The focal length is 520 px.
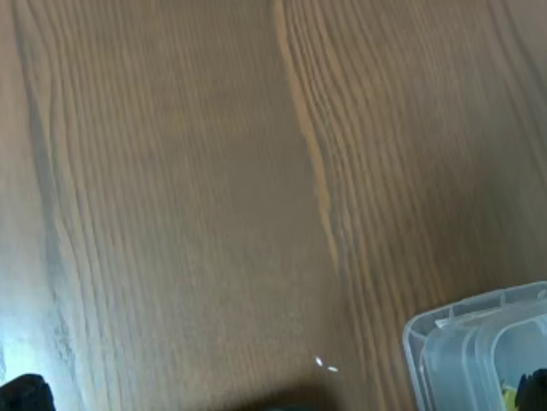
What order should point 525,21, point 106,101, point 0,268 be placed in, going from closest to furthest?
point 0,268
point 106,101
point 525,21

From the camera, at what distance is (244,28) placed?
41.8 cm

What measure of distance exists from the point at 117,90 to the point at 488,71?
12.19 inches

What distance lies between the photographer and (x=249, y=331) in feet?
1.211

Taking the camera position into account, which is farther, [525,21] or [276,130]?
[525,21]

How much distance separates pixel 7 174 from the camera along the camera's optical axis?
1.191 feet

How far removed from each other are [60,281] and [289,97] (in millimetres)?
216

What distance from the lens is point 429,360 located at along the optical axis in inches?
14.98

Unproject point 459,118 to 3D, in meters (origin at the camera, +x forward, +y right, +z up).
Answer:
(0.435, 0.156, 0.073)

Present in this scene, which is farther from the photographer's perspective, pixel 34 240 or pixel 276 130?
pixel 276 130

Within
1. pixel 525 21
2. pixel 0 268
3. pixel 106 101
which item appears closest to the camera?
pixel 0 268

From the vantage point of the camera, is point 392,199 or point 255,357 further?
point 392,199

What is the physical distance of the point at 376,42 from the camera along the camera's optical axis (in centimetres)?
43.6

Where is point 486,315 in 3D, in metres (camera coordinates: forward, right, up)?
(0.369, 0.153, -0.079)

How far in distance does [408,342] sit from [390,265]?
5.9 centimetres

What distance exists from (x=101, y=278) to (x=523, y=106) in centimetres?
37.3

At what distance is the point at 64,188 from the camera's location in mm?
368

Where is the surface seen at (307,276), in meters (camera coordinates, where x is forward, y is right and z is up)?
(0.384, 0.025, -0.053)

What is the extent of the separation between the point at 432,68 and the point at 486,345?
0.801 ft

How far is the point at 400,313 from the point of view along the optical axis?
0.391m

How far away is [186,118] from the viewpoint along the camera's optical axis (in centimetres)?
39.4

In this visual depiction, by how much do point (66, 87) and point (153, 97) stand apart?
2.43 inches

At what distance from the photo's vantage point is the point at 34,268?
13.88 inches
